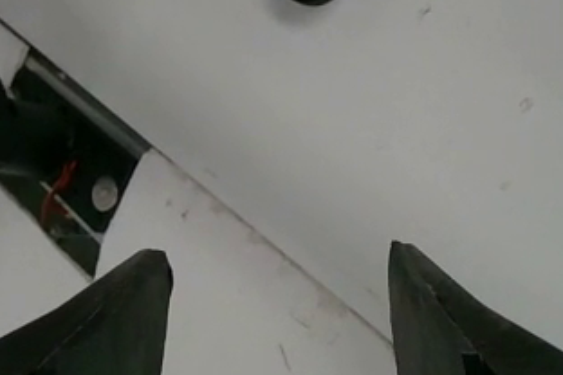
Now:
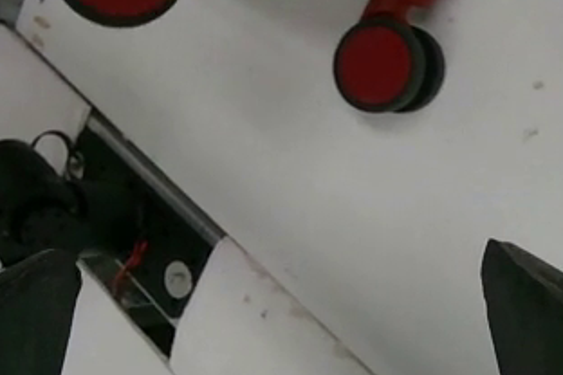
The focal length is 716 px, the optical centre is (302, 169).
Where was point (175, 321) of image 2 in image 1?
[101, 236]
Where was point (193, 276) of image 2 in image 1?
[119, 189]
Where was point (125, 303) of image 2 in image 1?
[54, 234]
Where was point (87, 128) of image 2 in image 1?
[25, 67]
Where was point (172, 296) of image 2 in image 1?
[98, 210]
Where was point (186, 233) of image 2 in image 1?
[114, 150]
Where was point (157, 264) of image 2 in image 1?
[85, 182]
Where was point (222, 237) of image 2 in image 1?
[148, 149]
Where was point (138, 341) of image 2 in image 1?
[63, 263]
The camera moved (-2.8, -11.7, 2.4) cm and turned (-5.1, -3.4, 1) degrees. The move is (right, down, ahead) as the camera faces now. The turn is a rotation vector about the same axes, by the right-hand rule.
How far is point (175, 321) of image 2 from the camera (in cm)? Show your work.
Same point in image 1: (101, 236)
Lens distortion: small
Without the rotation = (101, 236) rotated by (5.1, 3.4, -1) degrees = (148, 175)
Parallax in y = 175 - 321 = -146 px
Pixels from centre = 175 - 169 = 6 px
Depth = (focal length * move down - pixels from centre * move ahead) / parallax = (716 * (-11.7) - 6 * 2.4) / (-146) = (-8377.2 - 14.4) / (-146) = -8391.6 / (-146) = 57.5 cm
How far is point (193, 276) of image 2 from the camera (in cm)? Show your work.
Same point in image 1: (119, 189)
Lens distortion: small
Without the rotation = (119, 189) rotated by (5.1, 3.4, -1) degrees = (163, 128)
Parallax in y = 128 - 276 = -148 px
Pixels from centre = 128 - 169 = -41 px
Depth = (focal length * move down - pixels from centre * move ahead) / parallax = (716 * (-11.7) - (-41) * 2.4) / (-148) = (-8377.2 - (-98.4)) / (-148) = -8278.8 / (-148) = 55.9 cm
